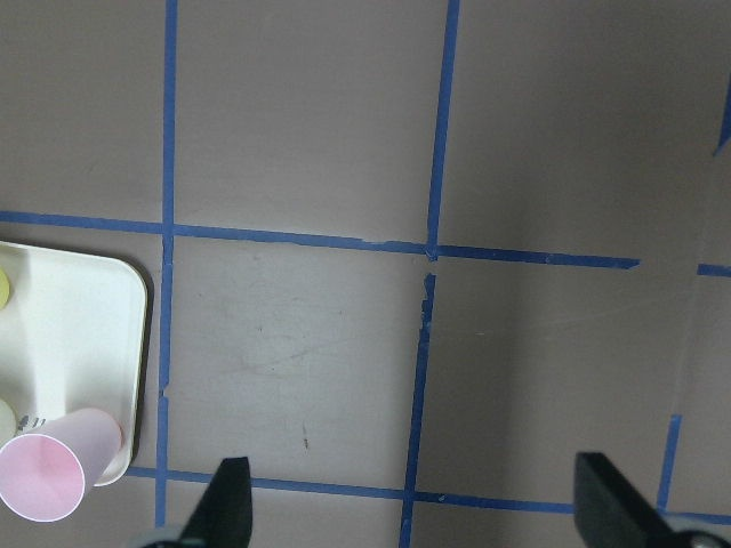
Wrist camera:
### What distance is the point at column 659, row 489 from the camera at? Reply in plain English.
The estimated depth of the point at column 659, row 489 from the camera is 51.4 cm.

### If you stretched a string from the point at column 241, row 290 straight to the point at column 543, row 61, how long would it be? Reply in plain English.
The point at column 241, row 290 and the point at column 543, row 61 are 32.6 cm apart.

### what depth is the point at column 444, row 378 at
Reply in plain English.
Along the camera's viewing axis, the point at column 444, row 378 is 49.7 cm out.

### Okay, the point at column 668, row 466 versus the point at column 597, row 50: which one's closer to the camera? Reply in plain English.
In the comparison between the point at column 668, row 466 and the point at column 597, row 50, the closer to the camera is the point at column 597, row 50.

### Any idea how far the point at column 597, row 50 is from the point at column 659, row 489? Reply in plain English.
The estimated distance from the point at column 659, row 489 to the point at column 597, row 50 is 41.0 cm.

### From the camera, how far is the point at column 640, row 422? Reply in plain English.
The point at column 640, row 422 has a depth from the camera of 50.2 cm.

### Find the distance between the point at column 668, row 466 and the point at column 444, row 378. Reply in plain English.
The segment joining the point at column 668, row 466 and the point at column 444, row 378 has a length of 23.3 cm.

